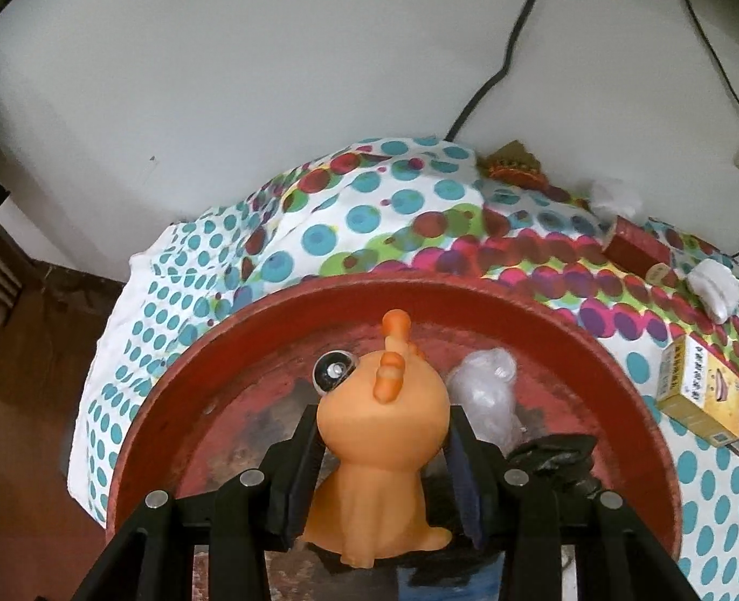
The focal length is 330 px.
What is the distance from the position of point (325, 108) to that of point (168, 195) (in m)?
0.363

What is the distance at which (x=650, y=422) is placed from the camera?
0.406 feet

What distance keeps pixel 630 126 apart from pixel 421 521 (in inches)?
13.27

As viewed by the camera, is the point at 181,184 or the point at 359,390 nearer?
the point at 359,390

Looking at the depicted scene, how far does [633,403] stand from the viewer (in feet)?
0.433

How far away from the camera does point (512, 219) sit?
0.831 feet

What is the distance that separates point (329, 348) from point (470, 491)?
0.144 meters

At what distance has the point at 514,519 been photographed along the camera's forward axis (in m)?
0.061

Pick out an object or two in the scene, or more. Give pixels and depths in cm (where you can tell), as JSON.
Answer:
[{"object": "yellow box", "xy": [702, 395]}, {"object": "round red tray", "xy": [494, 304], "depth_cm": 17.5}, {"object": "orange toy animal", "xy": [381, 449], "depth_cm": 9.0}, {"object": "red box", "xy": [634, 244], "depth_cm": 20.2}, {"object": "clear plastic bag", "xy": [486, 390]}]

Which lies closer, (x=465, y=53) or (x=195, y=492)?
(x=195, y=492)

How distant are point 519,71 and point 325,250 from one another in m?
0.224

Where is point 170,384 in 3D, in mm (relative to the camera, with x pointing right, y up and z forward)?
(-115, -46, 161)

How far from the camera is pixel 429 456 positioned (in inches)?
3.79

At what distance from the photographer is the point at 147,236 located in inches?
25.00

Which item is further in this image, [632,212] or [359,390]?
[632,212]

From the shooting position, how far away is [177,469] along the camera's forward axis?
0.165 meters

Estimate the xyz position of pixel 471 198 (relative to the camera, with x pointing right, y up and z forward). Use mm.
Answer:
(79, 80, 242)

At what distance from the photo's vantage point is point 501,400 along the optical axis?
0.138 meters
